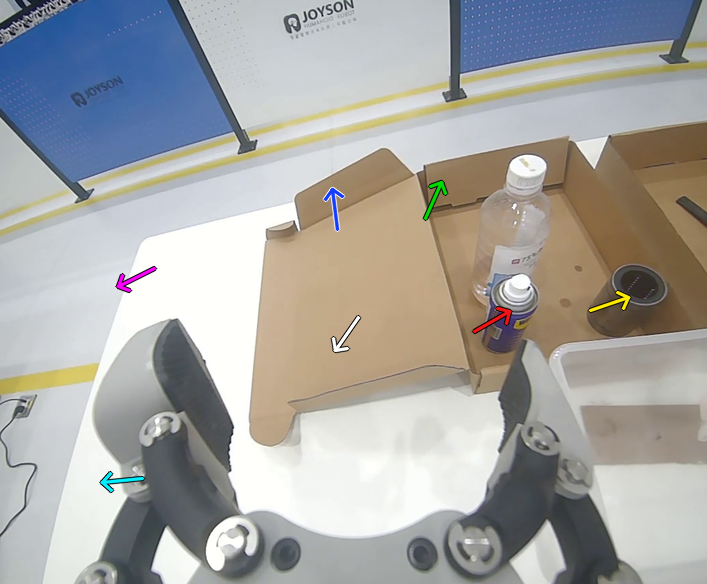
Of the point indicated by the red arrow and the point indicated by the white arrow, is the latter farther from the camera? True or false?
true
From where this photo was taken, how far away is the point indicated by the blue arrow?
51 cm
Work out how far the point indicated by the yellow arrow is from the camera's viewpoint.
31 cm
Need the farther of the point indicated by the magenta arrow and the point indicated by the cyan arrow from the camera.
the point indicated by the magenta arrow
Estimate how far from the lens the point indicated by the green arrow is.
49 cm
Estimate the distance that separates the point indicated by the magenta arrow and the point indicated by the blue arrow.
192 cm
